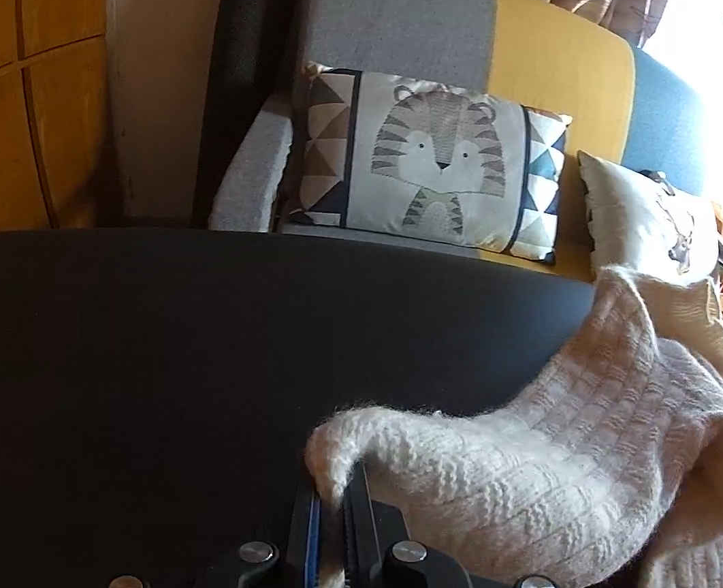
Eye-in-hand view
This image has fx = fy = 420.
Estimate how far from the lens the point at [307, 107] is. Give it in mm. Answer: 712 mm or so.
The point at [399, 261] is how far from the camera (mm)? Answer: Close to 386 mm.
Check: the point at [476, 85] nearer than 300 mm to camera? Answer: No.
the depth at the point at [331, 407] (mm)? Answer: It's about 257 mm away.
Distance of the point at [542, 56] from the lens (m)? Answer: It's 0.722 m away.
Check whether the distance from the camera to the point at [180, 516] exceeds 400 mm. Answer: No.
